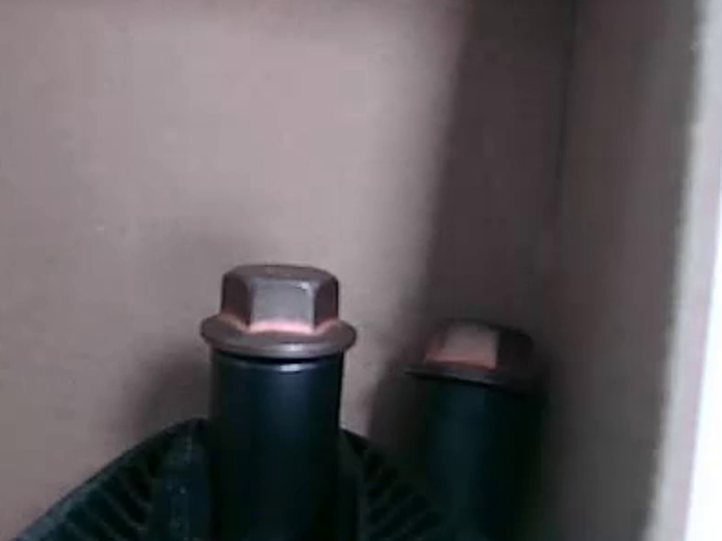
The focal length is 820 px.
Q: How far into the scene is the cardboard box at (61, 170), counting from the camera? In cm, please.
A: Roughly 14.5 centimetres.
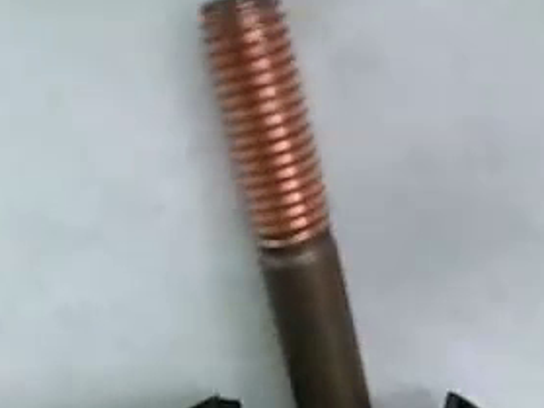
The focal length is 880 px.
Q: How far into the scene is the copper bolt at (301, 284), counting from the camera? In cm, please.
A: Roughly 11.2 centimetres.
